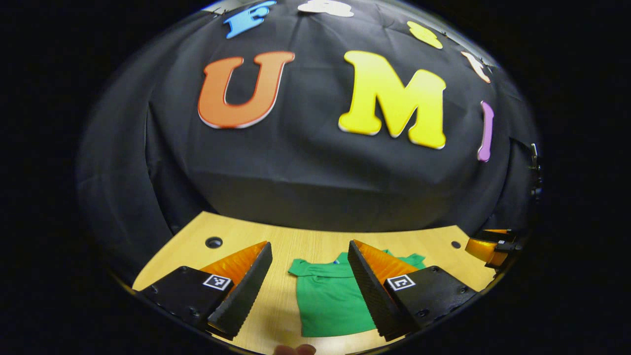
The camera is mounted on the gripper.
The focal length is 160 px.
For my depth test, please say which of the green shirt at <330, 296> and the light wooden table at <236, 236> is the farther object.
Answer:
The light wooden table.
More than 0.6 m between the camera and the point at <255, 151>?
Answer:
No
